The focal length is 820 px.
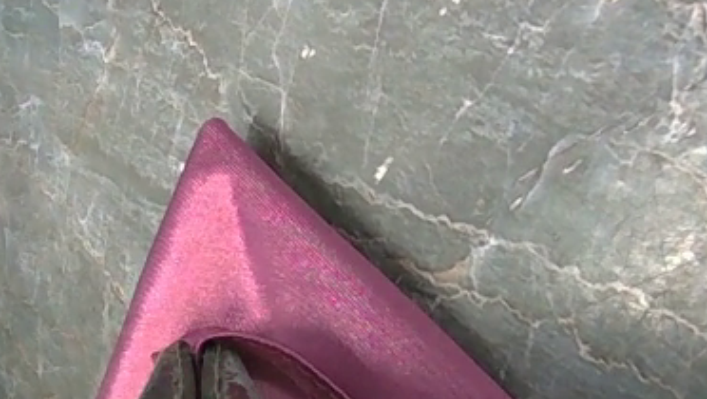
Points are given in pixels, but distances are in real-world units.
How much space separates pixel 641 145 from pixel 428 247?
0.04 metres

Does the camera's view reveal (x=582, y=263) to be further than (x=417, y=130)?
No

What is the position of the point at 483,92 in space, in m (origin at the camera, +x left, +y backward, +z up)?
(-0.020, -0.138, 0.017)

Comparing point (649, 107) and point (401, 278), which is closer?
point (649, 107)

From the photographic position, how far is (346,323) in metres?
0.15

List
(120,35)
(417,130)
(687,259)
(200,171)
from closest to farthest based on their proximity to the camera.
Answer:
(687,259)
(417,130)
(200,171)
(120,35)

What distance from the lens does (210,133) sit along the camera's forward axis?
0.17 m

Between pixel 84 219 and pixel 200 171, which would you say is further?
pixel 84 219

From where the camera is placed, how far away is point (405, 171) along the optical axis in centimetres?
14.8

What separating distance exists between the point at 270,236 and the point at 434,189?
3.3 centimetres

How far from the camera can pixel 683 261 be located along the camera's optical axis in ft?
0.39

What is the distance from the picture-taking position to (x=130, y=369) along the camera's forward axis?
0.19 metres

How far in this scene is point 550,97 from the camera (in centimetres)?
13.0

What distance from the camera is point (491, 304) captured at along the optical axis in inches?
5.40

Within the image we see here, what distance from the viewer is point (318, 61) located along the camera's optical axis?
0.533ft

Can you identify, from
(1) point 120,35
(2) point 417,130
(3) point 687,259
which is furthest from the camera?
(1) point 120,35

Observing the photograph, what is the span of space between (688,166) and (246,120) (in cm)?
9.1

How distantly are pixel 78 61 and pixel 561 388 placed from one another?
16.1 centimetres

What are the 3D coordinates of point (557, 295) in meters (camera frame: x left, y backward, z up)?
(-0.030, -0.129, -0.015)

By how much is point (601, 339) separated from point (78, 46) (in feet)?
0.54

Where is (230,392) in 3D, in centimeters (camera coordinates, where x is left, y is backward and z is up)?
(1.7, -11.4, -2.7)

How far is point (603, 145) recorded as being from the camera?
12.5 cm
